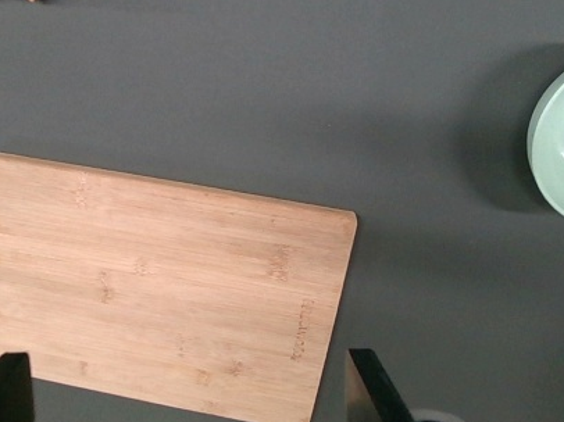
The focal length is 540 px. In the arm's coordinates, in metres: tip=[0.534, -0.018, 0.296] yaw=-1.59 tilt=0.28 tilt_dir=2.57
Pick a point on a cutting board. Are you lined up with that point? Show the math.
Cutting board: pixel (163, 288)
Going straight down, the gripper lands at: (266, 140)
Offset right in the image ~ -0.092 m
Offset up in the image ~ -0.138 m
Image right, in the arm's axes = (cos(yaw), sin(yaw)) = (cos(-1.59), sin(-1.59)) = (-0.019, -1.000)
Image up, in the arm's axes = (-sin(yaw), cos(yaw)) = (1.000, -0.019)
Move = offset right * image right + offset up * image up = -0.092 * (-0.019, -1.000) + (-0.138) * (1.000, -0.019) = (-0.136, 0.095) m
Goal = tip + move = (0.534, -0.018) + (-0.136, 0.095) = (0.398, 0.077) m
Length of the move = sqrt((-0.136)**2 + 0.095**2) = 0.166 m
Lined up (within 0.02 m)? 0.166 >= 0.02, so no
